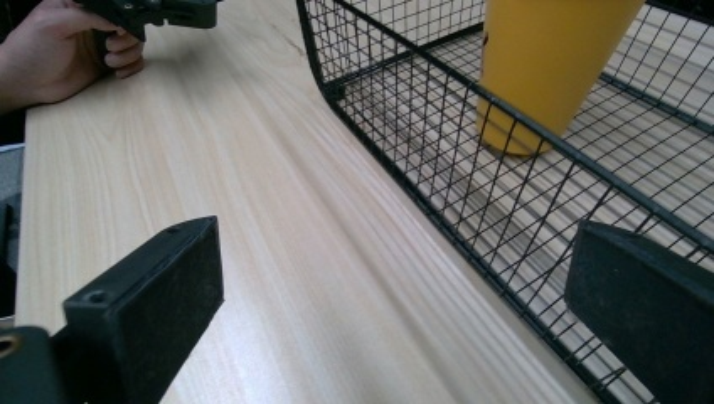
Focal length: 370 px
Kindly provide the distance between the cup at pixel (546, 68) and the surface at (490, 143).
Roughly 2.9in.
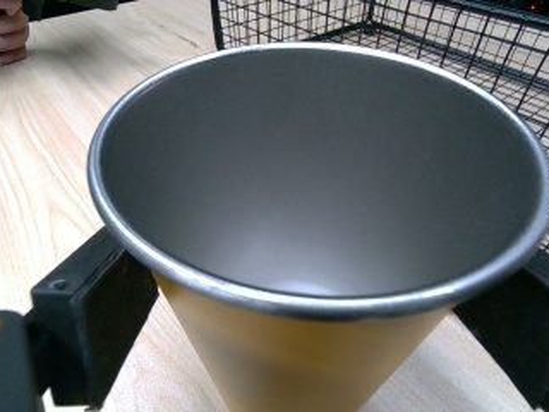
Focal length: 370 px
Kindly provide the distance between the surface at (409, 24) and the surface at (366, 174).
Roughly 16.7in.
